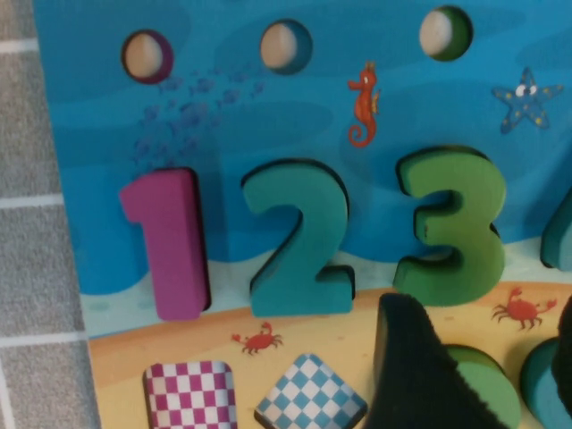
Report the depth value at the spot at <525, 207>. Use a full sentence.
In this image, the depth of the spot at <525, 207> is roughly 13.8 cm.
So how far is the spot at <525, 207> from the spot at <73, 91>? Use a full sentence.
The distance from the spot at <525, 207> to the spot at <73, 91> is 11.5 cm.
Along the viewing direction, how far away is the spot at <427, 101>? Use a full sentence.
The camera depth at the spot at <427, 101> is 13.2 cm.
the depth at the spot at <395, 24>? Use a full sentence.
The spot at <395, 24> is at a depth of 12.8 cm.
